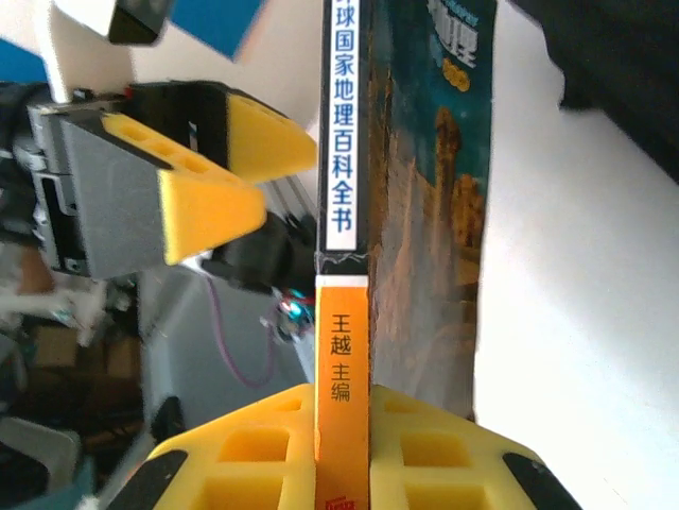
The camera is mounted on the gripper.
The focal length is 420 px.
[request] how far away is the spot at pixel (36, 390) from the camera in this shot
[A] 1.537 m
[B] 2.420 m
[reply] [B]
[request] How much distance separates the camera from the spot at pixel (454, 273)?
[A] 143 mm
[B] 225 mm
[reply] [A]
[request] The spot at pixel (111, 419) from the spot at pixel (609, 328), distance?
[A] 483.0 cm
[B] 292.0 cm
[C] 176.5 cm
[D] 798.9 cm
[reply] [B]
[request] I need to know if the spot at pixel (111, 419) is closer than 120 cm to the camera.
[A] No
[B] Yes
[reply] [A]
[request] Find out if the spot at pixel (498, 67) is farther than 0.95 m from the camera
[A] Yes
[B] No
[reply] [B]
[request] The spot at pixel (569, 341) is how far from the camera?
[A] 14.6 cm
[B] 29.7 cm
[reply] [B]
